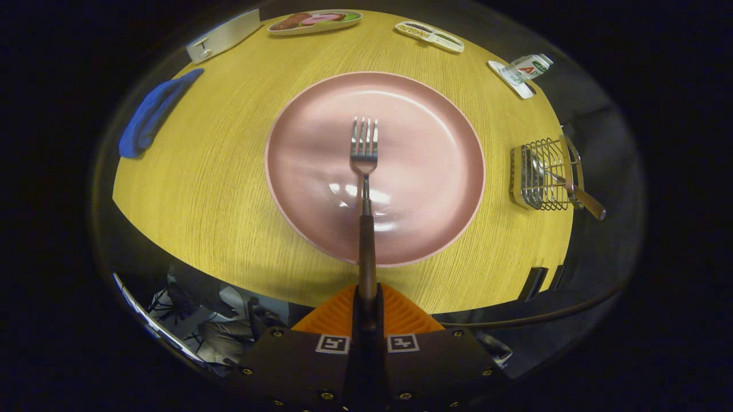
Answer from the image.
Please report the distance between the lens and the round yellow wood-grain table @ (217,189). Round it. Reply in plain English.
Somewhere near 0.14 meters.
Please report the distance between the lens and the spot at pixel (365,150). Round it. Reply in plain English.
Somewhere near 0.16 meters.
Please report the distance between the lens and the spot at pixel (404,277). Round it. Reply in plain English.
Somewhere near 0.18 meters.
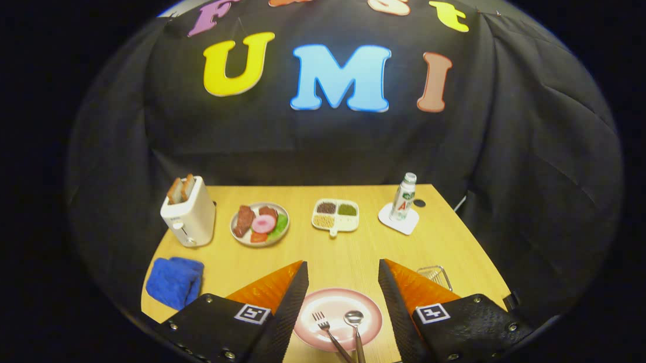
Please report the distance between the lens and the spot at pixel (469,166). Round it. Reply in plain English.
Somewhere near 0.75 meters.
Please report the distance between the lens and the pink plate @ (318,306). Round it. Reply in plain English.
Somewhere near 0.34 meters.
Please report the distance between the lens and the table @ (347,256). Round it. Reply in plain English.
Somewhere near 0.50 meters.
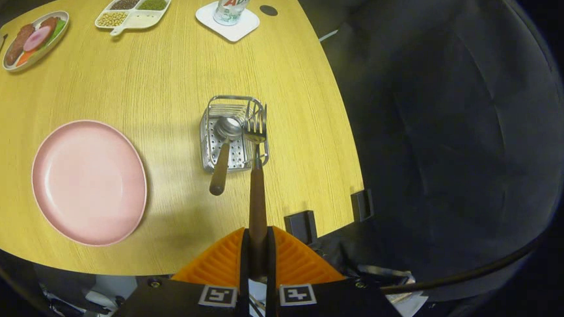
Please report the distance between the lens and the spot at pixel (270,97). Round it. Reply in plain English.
Somewhere near 0.41 meters.
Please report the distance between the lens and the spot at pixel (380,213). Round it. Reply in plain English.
Somewhere near 0.89 meters.
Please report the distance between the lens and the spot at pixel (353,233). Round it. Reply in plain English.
Somewhere near 1.11 meters.
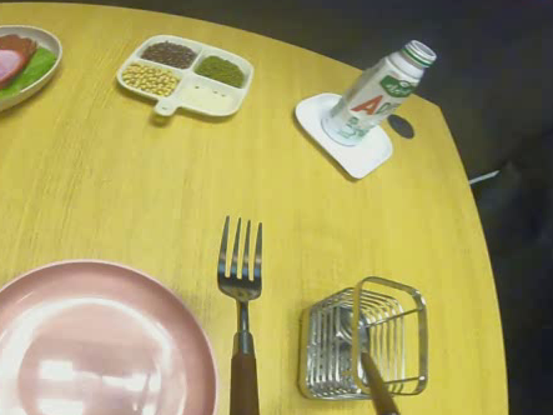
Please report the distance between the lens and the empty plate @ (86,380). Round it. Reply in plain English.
Somewhere near 0.26 meters.
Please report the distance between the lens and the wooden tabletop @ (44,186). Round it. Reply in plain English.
Somewhere near 0.35 meters.
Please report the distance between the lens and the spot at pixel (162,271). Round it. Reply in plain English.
Somewhere near 0.35 meters.
